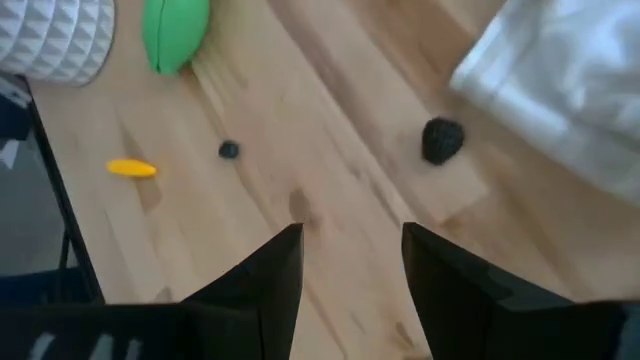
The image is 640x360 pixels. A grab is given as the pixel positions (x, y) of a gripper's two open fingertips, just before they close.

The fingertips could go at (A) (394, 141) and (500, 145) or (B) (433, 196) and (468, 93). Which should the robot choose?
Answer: A

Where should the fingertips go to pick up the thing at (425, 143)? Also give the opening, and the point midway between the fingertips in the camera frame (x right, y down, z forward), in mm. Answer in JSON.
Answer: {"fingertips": [[393, 132], [501, 151]], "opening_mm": 61, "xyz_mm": [68, -23, 187]}

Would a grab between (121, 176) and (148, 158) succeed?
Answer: No

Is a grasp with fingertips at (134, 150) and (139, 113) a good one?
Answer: No

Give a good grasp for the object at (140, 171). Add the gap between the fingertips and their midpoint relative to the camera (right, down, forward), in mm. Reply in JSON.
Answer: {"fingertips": [[133, 186], [139, 149]], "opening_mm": 36, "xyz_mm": [-182, -12, 308]}

